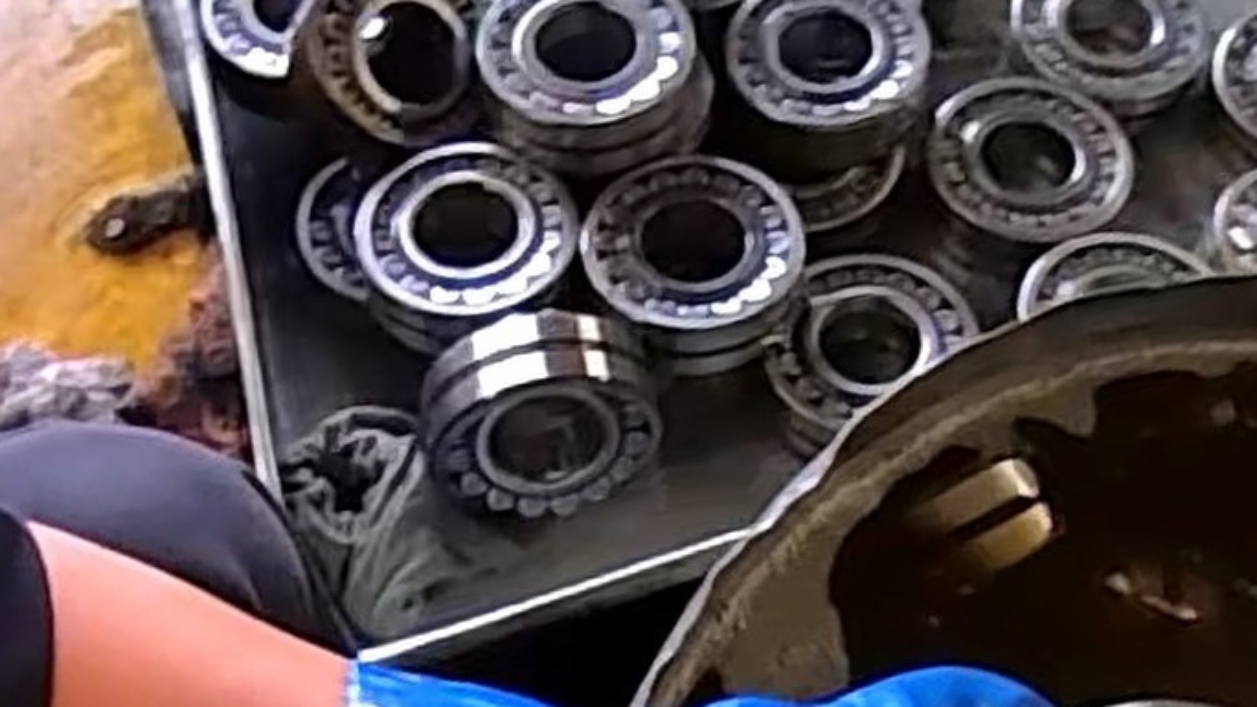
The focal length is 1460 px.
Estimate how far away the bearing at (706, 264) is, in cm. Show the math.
Opposite edges: (581, 261), (806, 261)
Actual span ≈ 11.5 cm
Apparent span = 806 − 581 = 225 px
Depth = focal length × actual span ÷ apparent span = 1460 × 11.5 ÷ 225 = 74.6 cm
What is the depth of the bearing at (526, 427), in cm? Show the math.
Opposite edges: (419, 416), (661, 416)
Actual span ≈ 11.7 cm
Apparent span = 661 − 419 = 242 px
Depth = focal length × actual span ÷ apparent span = 1460 × 11.7 ÷ 242 = 70.6 cm
